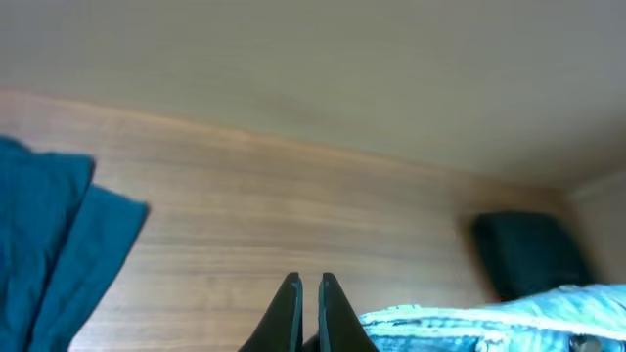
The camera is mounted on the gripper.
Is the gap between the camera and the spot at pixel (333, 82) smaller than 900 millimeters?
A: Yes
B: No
A
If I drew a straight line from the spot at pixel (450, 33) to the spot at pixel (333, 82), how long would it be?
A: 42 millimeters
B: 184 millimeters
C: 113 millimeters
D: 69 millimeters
B
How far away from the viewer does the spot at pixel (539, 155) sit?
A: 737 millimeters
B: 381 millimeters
A
